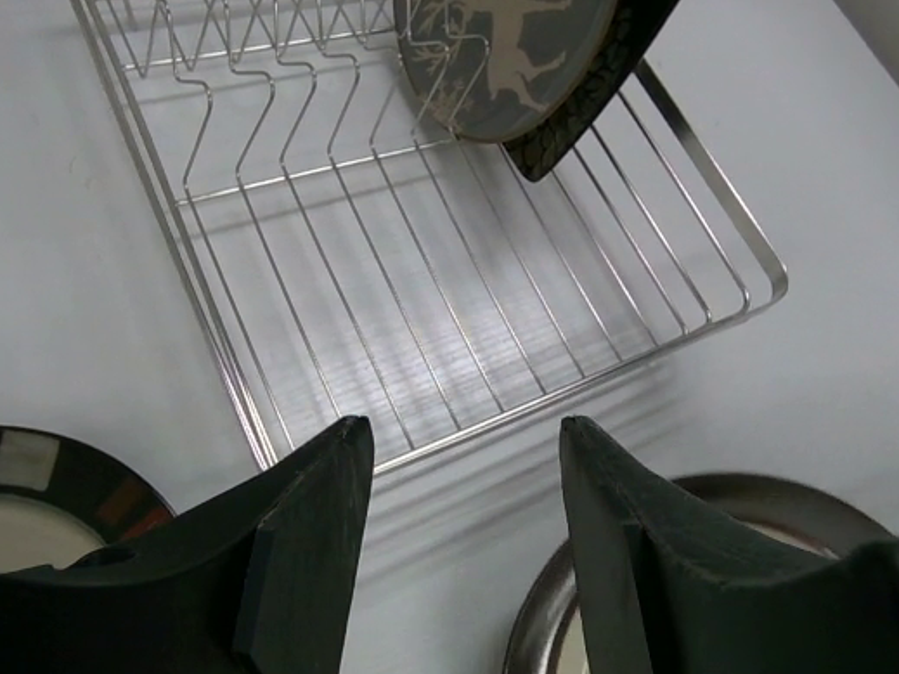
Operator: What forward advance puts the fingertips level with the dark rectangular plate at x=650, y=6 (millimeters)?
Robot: ~284 mm
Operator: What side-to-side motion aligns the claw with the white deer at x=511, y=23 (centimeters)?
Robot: right 2.1 cm
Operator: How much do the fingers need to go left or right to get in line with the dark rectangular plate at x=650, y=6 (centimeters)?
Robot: right 9.2 cm
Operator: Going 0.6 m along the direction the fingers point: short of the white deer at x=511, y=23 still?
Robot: no
